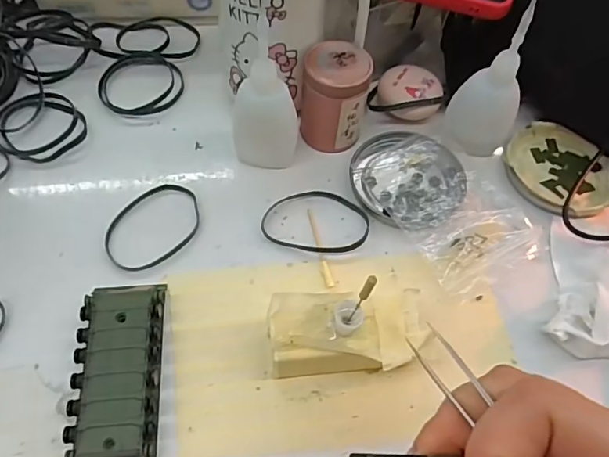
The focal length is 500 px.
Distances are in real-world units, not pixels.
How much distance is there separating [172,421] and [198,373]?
27mm

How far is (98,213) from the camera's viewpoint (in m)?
0.327

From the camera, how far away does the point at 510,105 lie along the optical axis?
1.103 feet

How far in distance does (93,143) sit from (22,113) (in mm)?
61

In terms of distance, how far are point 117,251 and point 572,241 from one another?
0.962ft

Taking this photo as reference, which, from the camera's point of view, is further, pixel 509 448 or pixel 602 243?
pixel 602 243

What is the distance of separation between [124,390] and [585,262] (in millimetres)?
284

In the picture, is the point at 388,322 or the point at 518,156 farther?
the point at 518,156

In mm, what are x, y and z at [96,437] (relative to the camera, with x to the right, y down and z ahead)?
(-104, 104, 251)

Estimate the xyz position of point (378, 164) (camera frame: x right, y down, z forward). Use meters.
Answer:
(0.053, -0.046, 0.358)

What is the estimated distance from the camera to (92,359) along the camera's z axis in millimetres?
271

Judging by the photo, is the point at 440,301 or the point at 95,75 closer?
the point at 440,301

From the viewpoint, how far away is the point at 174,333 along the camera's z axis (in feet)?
0.953

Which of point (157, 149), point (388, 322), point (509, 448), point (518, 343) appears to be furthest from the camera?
point (157, 149)

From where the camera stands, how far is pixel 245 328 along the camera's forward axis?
293mm

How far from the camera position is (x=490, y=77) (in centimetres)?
32.5

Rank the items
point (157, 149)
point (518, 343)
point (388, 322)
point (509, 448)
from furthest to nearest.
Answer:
point (157, 149) > point (518, 343) > point (388, 322) > point (509, 448)

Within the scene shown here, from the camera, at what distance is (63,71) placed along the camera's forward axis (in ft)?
1.286

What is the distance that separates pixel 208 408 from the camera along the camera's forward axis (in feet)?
0.885

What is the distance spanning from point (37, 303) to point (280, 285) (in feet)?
0.470

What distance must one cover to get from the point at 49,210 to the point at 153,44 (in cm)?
17.1

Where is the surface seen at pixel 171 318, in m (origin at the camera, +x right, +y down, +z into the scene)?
(-0.078, 0.053, 0.296)

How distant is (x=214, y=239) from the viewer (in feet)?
1.061
